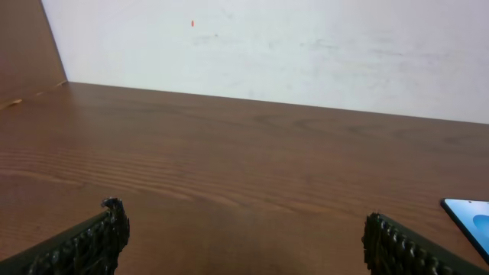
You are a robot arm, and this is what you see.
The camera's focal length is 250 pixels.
Q1. right of the claw: the phone located at 467,212?
A1. yes

Q2. If the hand keeps moving straight where it points, how far until the fingertips are level with the phone located at 467,212 (centimetres)? Digits only.
A2. 17.7

